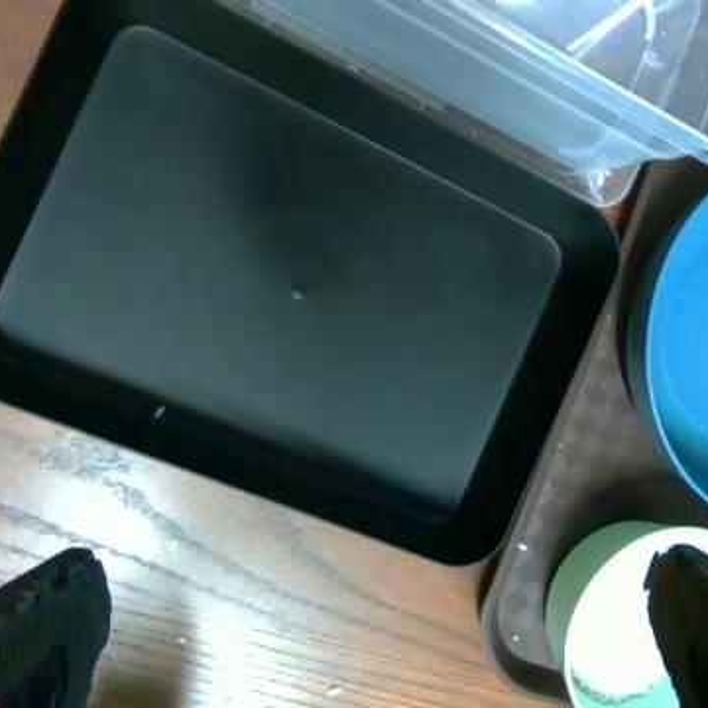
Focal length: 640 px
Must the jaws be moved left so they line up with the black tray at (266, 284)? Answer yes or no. yes
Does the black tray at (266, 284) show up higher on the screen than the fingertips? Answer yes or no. yes
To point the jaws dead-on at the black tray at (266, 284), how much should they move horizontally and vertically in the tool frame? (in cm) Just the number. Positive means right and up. (-5.3, -3.5)
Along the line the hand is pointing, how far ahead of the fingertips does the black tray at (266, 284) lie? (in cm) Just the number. 22.8
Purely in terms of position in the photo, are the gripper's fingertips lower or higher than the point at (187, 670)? higher
